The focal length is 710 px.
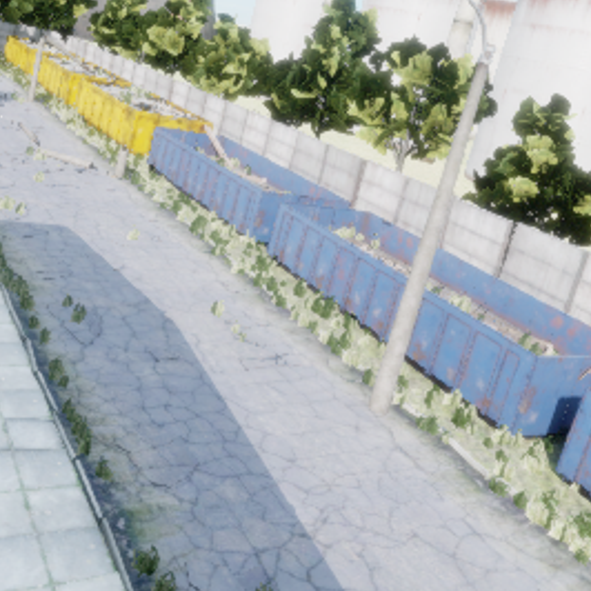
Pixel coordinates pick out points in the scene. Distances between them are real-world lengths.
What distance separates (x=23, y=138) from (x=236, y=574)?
99.4 ft

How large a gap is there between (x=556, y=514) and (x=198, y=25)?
48.3m

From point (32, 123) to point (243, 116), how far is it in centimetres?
1297

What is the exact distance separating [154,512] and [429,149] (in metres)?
30.7

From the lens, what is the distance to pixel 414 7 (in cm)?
7465

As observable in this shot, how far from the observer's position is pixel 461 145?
16299 mm

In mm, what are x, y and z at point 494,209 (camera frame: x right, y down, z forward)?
(8392, -3950, 32097)

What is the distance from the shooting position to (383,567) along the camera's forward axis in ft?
43.4

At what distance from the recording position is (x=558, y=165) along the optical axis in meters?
30.6

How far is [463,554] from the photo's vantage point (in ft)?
46.9

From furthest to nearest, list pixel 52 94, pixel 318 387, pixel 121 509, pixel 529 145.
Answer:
pixel 52 94, pixel 529 145, pixel 318 387, pixel 121 509

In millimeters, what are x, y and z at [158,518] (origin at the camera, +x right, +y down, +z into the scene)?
(-2346, 3594, 12430)

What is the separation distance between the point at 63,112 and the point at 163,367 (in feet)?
113

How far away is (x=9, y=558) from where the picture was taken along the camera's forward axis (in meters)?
10.6

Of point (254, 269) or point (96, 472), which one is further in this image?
point (254, 269)

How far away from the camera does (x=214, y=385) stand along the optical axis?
56.4 feet

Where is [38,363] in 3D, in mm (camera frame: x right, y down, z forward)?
(-5737, 1454, 15649)

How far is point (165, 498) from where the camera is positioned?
12.9 metres

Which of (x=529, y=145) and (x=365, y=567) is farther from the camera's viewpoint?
(x=529, y=145)

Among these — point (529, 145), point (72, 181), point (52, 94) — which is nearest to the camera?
point (72, 181)

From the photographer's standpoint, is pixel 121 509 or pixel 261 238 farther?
pixel 261 238

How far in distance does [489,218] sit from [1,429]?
20158 mm

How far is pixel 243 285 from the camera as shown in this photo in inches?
949
